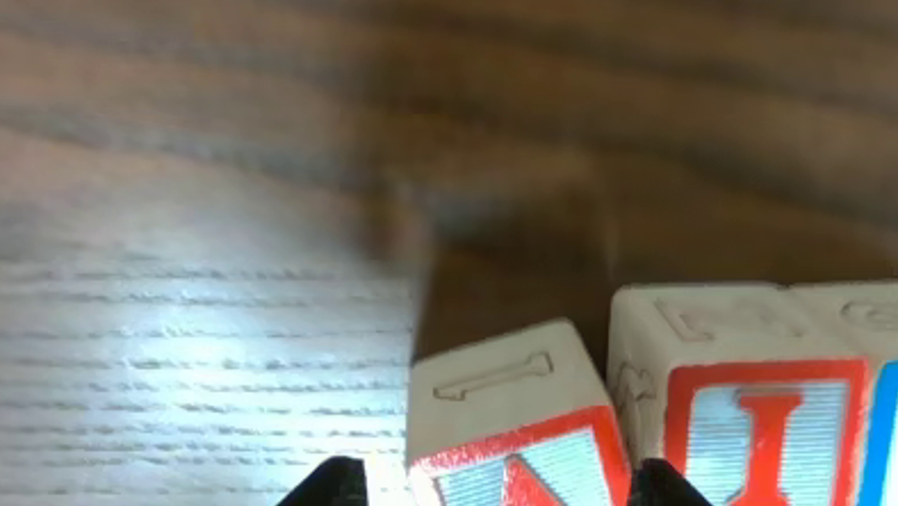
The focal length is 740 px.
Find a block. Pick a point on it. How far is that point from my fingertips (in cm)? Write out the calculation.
Where the fingertips would meet: pixel (484, 495), depth ~ 9.5 cm
Block: pixel (513, 438), depth ~ 10.1 cm
Forward = object depth - fingertip depth = 10.1 - 9.5 = 0.6 cm
Right of the fingertips ~ 0.4 cm
Down from the fingertips ~ -0.6 cm
Straight-line distance = sqrt(forward**2 + right**2 + down**2) = sqrt(0.6**2 + 0.4**2 + (-0.6)**2) = 0.9 cm
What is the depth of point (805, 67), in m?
0.120
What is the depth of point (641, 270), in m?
0.127
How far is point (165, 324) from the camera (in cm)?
12.2
